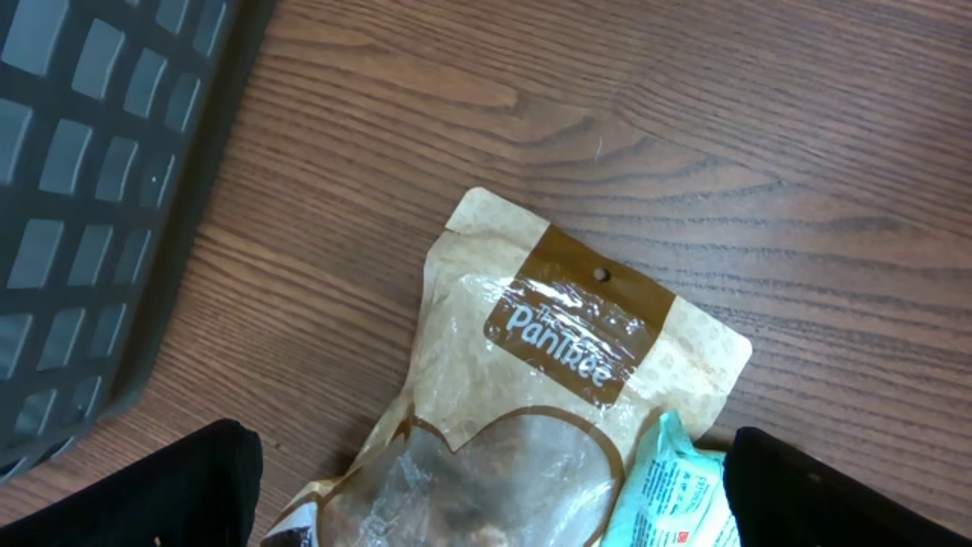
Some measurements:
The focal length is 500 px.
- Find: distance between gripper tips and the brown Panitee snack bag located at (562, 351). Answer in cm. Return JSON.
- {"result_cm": 13.4}
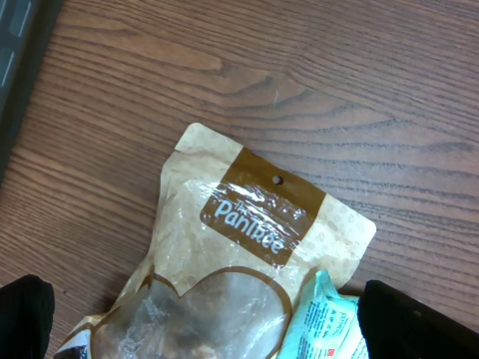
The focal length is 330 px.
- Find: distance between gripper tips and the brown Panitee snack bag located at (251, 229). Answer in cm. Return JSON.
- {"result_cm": 13.4}
